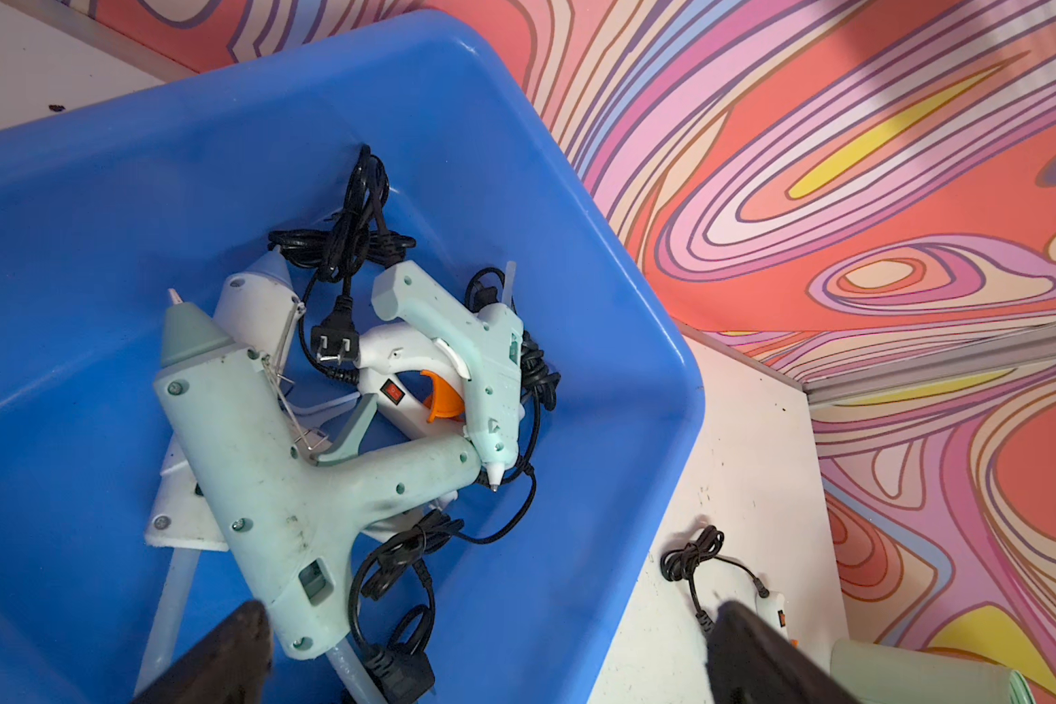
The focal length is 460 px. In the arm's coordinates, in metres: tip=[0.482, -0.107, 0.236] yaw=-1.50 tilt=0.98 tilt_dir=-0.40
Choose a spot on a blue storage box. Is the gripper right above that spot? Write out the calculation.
Blue storage box: pixel (44, 250)
Spot straight below the gripper: (308, 588)
Gap right in the picture ≈ -0.118 m
Gap up in the picture ≈ 0.116 m
Picture right, in the arm's axes = (cos(yaw), sin(yaw)) = (cos(-1.50), sin(-1.50)) = (0.071, -0.997)
Picture up, in the arm's axes = (-sin(yaw), cos(yaw)) = (0.997, 0.071)
Move = gap right · picture right + gap up · picture up = -0.118 · (0.071, -0.997) + 0.116 · (0.997, 0.071) = (0.107, 0.126) m
New position = tip + move = (0.482, -0.107) + (0.107, 0.126) = (0.589, 0.019) m
Distance to move = √(0.107² + 0.126²) = 0.165 m
Lined up (within 0.02 m)? 0.165 ≥ 0.02, so no
